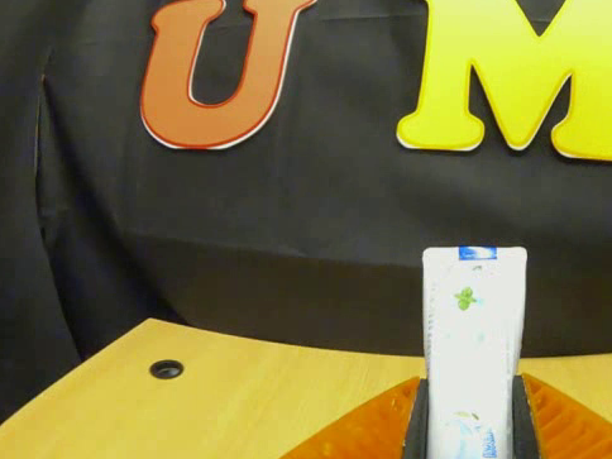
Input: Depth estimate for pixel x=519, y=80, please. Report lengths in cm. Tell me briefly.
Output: Looking through the camera, pixel x=519, y=80 is about 39.9 centimeters away.
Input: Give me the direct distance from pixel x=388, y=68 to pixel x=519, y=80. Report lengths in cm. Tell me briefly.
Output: Pixel x=388, y=68 and pixel x=519, y=80 are 16.8 centimeters apart.
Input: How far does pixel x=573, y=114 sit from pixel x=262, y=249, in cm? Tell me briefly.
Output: As the crow flies, pixel x=262, y=249 to pixel x=573, y=114 is 44.1 centimeters.
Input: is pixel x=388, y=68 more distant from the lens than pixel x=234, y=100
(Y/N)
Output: N
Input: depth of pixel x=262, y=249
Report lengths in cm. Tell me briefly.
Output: The camera's distance to pixel x=262, y=249 comes out to 53.4 centimeters.
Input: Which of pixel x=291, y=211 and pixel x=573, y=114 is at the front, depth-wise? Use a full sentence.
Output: Comparing pixel x=291, y=211 and pixel x=573, y=114, the smaller distance from the camera belongs to pixel x=573, y=114.
